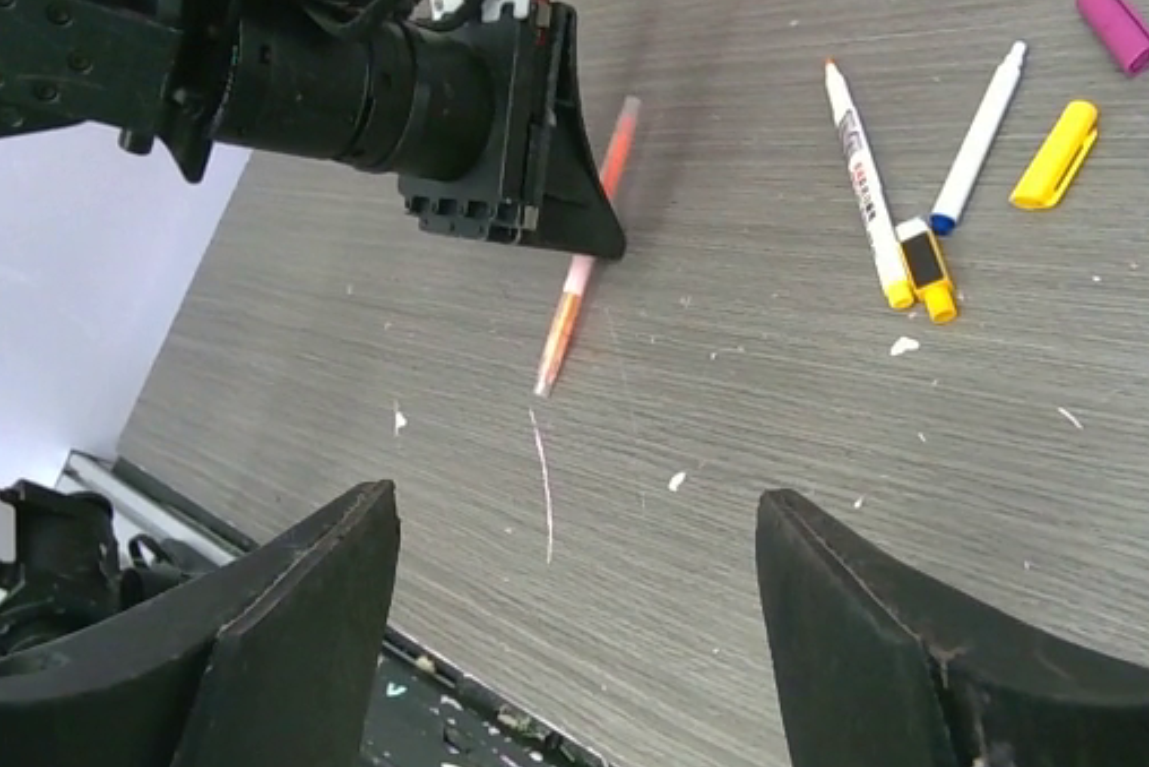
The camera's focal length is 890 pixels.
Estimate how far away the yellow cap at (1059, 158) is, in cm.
31.4
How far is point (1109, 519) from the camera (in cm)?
27.7
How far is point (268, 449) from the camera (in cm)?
56.9
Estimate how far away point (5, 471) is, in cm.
70.0
